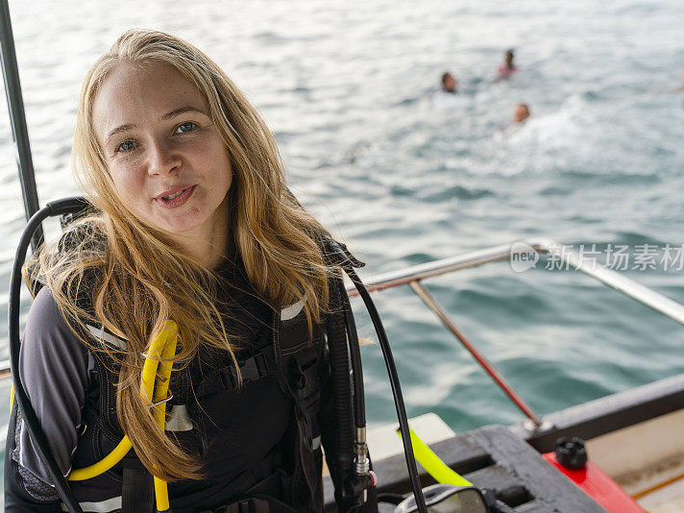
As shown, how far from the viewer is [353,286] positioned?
58.9 inches

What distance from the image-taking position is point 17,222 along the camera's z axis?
4595 mm

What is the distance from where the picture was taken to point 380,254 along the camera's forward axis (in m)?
6.49

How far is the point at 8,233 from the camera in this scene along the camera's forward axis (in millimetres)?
4244

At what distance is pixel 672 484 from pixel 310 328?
142 centimetres

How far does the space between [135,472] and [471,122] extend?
9546 millimetres

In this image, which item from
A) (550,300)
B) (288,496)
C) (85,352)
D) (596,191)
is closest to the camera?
(85,352)

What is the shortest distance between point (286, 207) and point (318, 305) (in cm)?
19

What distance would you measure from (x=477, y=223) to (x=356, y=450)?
6531 millimetres

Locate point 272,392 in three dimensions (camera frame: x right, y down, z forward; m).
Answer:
(-0.12, 0.23, 1.11)

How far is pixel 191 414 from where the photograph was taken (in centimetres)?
104

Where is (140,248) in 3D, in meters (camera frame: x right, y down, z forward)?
(-0.32, -0.01, 1.04)

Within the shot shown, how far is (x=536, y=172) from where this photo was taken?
8.79m

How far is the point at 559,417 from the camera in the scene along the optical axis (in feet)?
5.94

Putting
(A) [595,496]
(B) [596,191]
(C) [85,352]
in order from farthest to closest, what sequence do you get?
(B) [596,191], (A) [595,496], (C) [85,352]

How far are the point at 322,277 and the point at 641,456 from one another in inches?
52.4

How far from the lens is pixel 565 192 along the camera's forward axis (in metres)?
8.23

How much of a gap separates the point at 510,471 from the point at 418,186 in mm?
6945

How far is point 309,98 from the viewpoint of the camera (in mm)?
10959

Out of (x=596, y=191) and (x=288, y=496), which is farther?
(x=596, y=191)

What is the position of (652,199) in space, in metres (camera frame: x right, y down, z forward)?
(3.78, -0.69, 7.93)

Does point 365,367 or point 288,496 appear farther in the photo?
point 365,367

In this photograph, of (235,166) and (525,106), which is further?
(525,106)
